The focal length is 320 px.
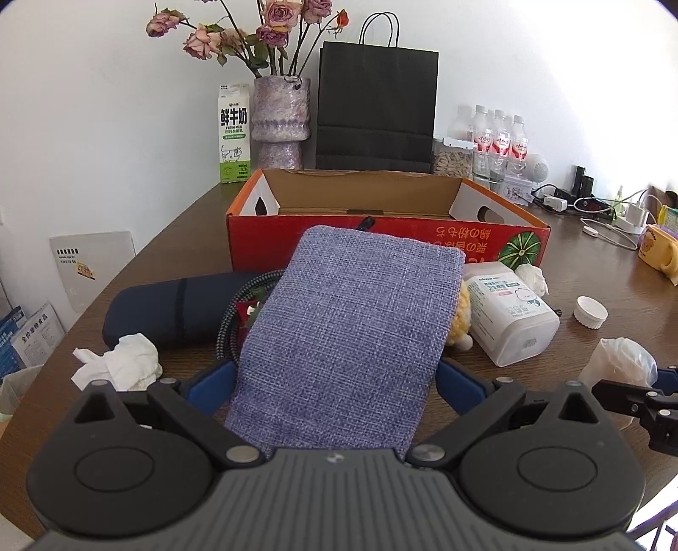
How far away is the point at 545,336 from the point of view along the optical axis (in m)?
0.205

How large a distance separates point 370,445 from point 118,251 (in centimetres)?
104.4

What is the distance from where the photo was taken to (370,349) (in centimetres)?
14.2

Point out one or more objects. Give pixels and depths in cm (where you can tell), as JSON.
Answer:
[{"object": "lilac woven pouch", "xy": [351, 334], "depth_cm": 14.7}, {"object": "red cardboard box", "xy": [381, 229]}, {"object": "crumpled tissue", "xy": [123, 362], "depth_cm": 16.2}, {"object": "dark blue case", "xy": [178, 309], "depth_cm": 21.0}]

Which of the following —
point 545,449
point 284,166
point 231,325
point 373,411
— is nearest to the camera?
point 545,449

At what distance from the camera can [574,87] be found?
0.622 metres

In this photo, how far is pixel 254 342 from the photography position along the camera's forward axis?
0.153 m

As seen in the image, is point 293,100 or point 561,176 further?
point 561,176

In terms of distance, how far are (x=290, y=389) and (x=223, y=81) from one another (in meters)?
0.795

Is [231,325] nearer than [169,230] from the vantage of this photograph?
Yes

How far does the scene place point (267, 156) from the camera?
65.6 cm

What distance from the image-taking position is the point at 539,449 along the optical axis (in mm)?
52

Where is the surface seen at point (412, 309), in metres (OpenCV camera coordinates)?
(0.037, 0.013, 0.150)

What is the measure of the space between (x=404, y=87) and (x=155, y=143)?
655 millimetres

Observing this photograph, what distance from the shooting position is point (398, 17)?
0.568 meters

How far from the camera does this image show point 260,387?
5.62 inches

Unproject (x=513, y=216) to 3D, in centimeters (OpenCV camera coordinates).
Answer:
(22.5, -8.5, 35.1)

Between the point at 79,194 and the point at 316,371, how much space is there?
1078 mm
